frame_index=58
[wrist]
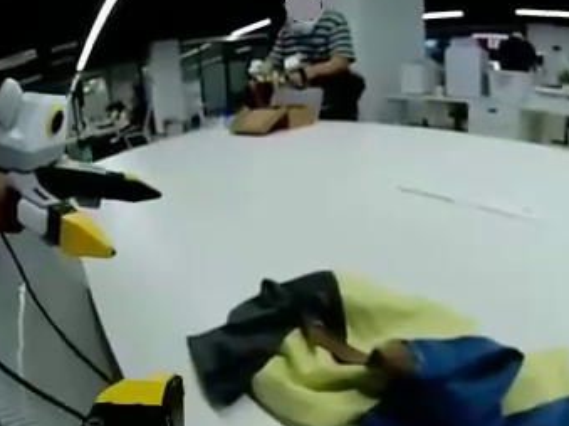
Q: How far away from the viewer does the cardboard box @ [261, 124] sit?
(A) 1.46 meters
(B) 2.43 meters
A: (A) 1.46 meters
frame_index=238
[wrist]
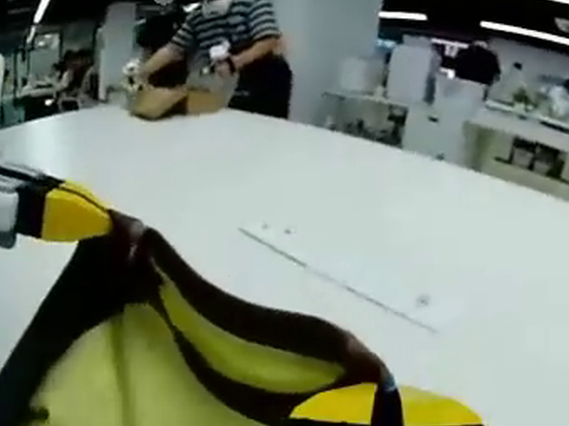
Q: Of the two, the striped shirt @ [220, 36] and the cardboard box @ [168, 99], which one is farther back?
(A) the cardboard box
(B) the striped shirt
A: (B) the striped shirt
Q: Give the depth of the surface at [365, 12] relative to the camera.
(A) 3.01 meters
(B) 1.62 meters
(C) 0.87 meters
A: (A) 3.01 meters
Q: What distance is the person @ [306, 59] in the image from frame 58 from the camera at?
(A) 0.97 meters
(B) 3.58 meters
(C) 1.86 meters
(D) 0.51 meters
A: (C) 1.86 meters
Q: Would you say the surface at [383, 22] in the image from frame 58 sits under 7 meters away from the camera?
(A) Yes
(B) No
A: (A) Yes
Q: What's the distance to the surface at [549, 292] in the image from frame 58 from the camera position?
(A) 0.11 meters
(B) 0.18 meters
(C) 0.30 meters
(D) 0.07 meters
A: (C) 0.30 meters
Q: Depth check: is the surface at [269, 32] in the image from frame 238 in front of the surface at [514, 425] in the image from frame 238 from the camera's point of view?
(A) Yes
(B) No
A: (B) No
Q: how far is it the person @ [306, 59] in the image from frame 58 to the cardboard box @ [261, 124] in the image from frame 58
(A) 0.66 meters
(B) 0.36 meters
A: (A) 0.66 meters
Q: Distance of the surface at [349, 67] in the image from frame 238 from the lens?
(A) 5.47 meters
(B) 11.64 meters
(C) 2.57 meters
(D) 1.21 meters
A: (C) 2.57 meters
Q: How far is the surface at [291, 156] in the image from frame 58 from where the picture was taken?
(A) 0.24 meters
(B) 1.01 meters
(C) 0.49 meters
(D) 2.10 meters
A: (B) 1.01 meters
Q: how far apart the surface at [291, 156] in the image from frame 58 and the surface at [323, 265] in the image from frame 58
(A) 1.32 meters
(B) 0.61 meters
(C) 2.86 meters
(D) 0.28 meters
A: (B) 0.61 meters
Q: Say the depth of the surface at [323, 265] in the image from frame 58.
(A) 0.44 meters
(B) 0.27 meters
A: (A) 0.44 meters
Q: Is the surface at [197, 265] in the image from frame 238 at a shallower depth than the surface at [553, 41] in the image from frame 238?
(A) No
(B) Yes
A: (B) Yes
